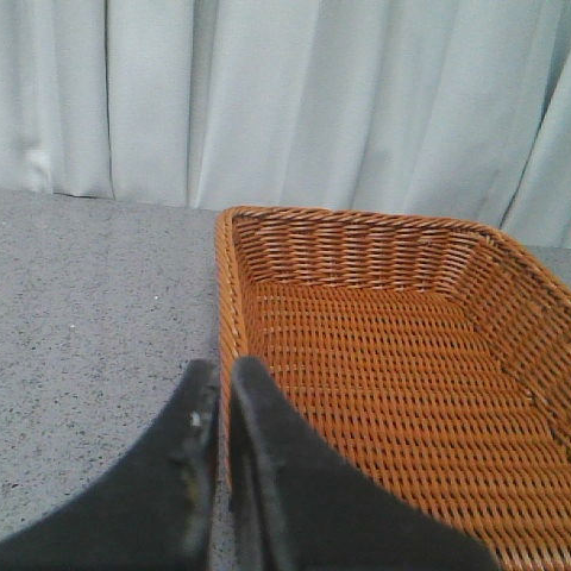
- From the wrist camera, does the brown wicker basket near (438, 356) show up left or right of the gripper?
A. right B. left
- A
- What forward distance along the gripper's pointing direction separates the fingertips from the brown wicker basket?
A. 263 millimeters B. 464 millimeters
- A
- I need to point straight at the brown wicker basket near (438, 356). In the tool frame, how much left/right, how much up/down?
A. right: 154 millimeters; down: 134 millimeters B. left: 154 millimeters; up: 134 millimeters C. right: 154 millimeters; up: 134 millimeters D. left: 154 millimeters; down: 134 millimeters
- A
